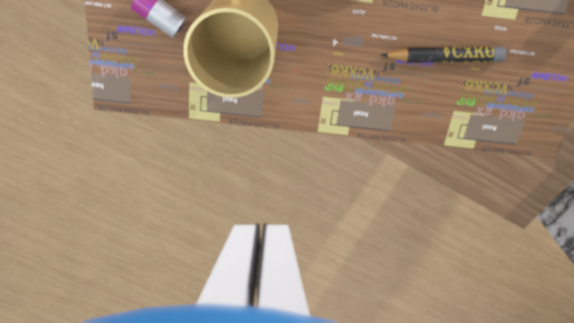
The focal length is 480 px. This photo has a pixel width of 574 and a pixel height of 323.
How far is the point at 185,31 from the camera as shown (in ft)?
1.707

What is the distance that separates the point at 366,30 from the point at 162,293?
123.1 cm

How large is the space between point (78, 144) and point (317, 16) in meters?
0.963

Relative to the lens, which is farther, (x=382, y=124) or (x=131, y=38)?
(x=382, y=124)

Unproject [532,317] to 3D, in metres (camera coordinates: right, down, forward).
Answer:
(0.776, 0.492, 1.532)

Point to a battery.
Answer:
[160, 15]

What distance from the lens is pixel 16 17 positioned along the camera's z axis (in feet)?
3.675

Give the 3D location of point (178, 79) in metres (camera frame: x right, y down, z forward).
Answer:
(-0.122, -0.092, 0.545)

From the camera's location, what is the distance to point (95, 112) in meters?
1.228

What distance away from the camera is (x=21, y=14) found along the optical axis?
111.7 cm

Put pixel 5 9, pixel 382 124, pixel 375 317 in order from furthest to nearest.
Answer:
pixel 375 317 → pixel 5 9 → pixel 382 124

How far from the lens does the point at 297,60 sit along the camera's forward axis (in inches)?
20.99

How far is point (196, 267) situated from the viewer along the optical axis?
1.459 m

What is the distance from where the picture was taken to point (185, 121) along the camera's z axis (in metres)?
1.236

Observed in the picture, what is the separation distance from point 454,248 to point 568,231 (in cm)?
73.5

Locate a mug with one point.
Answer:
[232,47]

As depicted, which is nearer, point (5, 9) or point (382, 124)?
point (382, 124)

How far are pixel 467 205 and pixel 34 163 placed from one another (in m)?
1.184

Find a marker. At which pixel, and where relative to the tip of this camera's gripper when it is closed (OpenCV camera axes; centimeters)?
(449, 54), offset (17.9, -13.4, 37.4)

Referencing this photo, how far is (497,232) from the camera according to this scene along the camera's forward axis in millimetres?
1382
